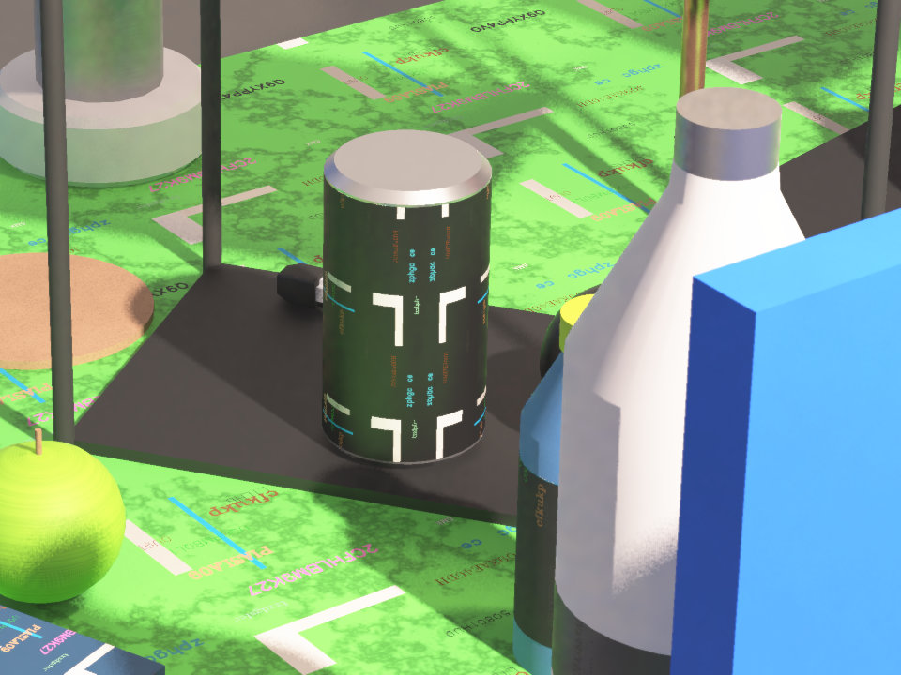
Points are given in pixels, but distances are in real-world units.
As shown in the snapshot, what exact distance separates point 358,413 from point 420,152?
4.21 inches

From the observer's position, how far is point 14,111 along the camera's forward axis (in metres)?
1.735

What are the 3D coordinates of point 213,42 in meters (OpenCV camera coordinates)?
(-0.102, -0.126, 1.606)

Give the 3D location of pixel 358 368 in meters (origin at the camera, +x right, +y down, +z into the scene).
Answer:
(-0.036, 0.012, 1.477)

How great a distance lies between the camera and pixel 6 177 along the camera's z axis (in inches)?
68.71

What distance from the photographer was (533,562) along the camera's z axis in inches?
53.15

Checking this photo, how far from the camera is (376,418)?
148.3 centimetres

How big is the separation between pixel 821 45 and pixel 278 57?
27.7 cm

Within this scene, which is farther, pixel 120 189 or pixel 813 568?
pixel 120 189

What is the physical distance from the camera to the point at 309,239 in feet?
5.554

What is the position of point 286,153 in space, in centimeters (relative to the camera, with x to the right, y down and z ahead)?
(-7.8, -8.7, 177.6)

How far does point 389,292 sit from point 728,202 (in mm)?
413

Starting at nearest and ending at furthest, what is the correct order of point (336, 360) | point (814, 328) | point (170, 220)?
1. point (814, 328)
2. point (336, 360)
3. point (170, 220)

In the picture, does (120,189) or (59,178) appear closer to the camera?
(59,178)

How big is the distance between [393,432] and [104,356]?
0.164 metres

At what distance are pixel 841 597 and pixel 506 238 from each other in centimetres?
90.3

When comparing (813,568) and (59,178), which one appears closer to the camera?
(813,568)

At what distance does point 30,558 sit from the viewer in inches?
54.18

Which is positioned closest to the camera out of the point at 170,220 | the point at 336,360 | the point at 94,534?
the point at 94,534

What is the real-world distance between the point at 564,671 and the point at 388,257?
0.353 meters

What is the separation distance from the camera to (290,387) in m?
1.555

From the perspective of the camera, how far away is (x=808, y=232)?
1.688 meters

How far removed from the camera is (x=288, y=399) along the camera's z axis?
1545mm
